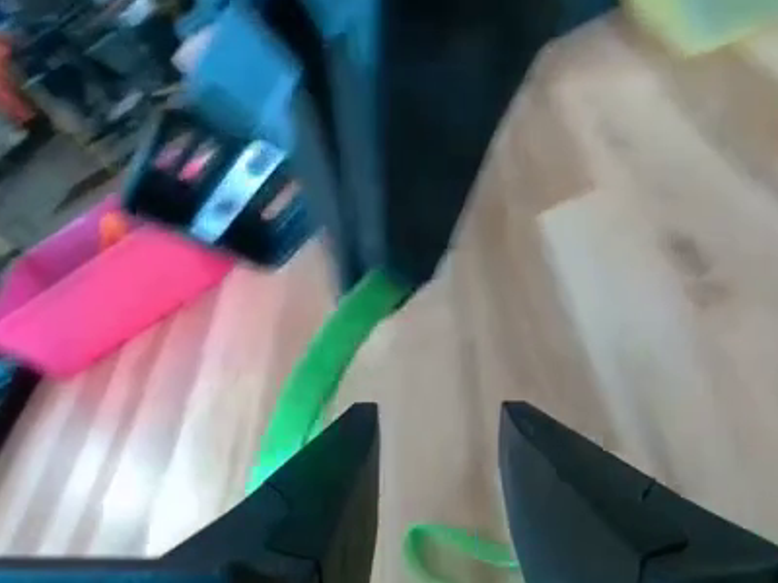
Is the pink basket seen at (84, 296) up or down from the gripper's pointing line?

down

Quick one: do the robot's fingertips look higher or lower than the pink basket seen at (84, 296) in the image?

lower

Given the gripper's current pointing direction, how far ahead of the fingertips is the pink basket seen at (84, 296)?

approximately 322 mm

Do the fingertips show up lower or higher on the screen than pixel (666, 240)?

lower

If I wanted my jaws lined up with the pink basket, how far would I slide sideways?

left by 224 mm

